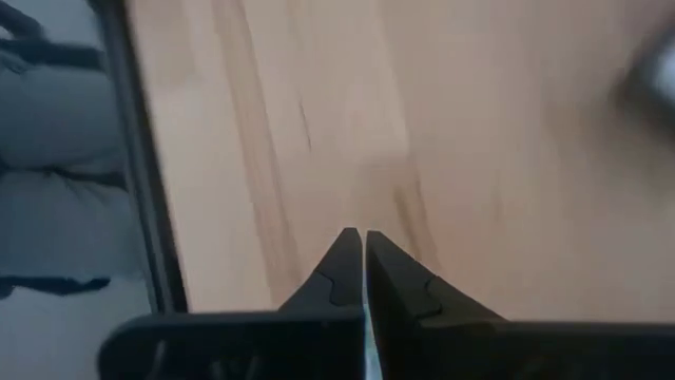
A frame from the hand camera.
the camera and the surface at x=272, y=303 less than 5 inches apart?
No
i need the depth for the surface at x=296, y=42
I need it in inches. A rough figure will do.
It's about 10 inches away.
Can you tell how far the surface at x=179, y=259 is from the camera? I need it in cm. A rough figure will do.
That's 26 centimeters.
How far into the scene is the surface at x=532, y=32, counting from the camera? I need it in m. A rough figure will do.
0.22 meters.
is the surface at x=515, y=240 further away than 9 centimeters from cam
Yes
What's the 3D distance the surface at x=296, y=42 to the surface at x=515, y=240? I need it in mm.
About 198 millimeters, straight-line.
